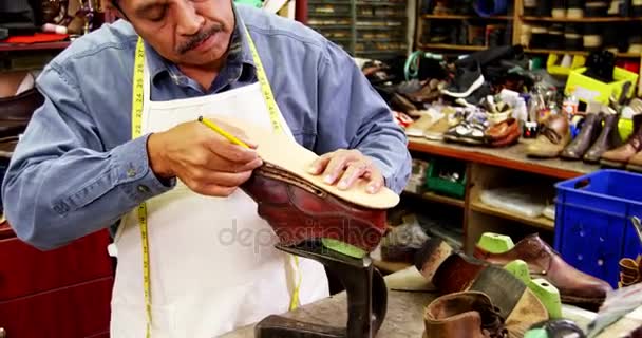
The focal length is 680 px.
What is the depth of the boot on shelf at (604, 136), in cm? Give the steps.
Opposite edges: (617, 114), (591, 162)
Physical size across the view ≈ 21.5 cm
Size in the image = sqrt((617 - 591)^2 + (162 - 114)^2) = 55 px
Depth = focal length * physical size / size in the image = 680 * 21.5 / 55 = 265.8 cm
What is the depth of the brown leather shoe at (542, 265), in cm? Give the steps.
Opposite edges: (480, 236), (604, 299)
Physical size across the view ≈ 26.9 cm
Size in the image = sqrt((604 - 480)^2 + (299 - 236)^2) = 139 px
Depth = focal length * physical size / size in the image = 680 * 26.9 / 139 = 131.6 cm
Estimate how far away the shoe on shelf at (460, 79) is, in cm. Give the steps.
Opposite edges: (477, 64), (449, 96)
Physical size across the view ≈ 22.5 cm
Size in the image = sqrt((477 - 449)^2 + (96 - 64)^2) = 43 px
Depth = focal length * physical size / size in the image = 680 * 22.5 / 43 = 355.8 cm
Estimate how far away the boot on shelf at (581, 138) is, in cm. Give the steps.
Opposite edges: (600, 112), (568, 159)
Physical size across the view ≈ 22.8 cm
Size in the image = sqrt((600 - 568)^2 + (159 - 112)^2) = 57 px
Depth = focal length * physical size / size in the image = 680 * 22.8 / 57 = 272.0 cm
